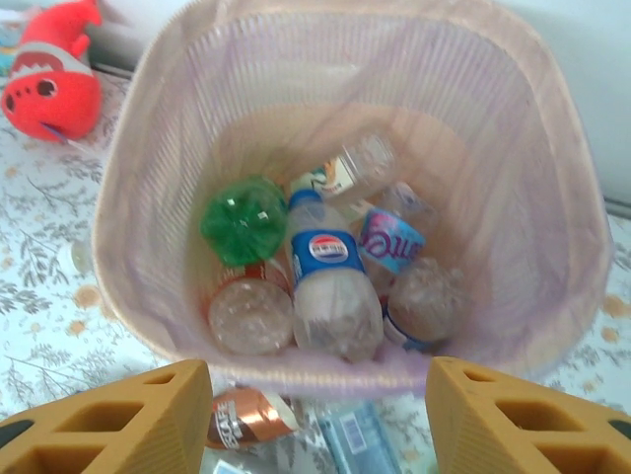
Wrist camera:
how far ahead along the gripper direction is the bin at (148,178)
[millimetres]
151 millimetres.
how far ahead along the gripper direction is the Pepsi bottle at (331,281)
[millimetres]
139 millimetres.
How far do the fingertips need to slide left or right to match up with the Pepsi bottle at (331,281), in millimetres?
Right: 9 millimetres.
Before grasping the bin at (148,178), what lateral and vertical alignment move is needed, in millimetres?
Left: 100 millimetres, then up: 2 millimetres.
